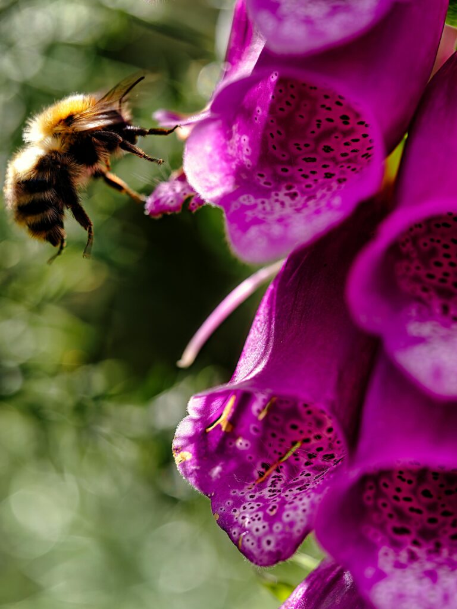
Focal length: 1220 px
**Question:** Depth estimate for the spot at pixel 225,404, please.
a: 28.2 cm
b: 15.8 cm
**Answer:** b

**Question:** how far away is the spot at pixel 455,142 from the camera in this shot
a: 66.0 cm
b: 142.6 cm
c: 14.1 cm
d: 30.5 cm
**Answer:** c

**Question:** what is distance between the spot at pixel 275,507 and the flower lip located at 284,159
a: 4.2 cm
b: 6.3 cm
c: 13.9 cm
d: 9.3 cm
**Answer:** a

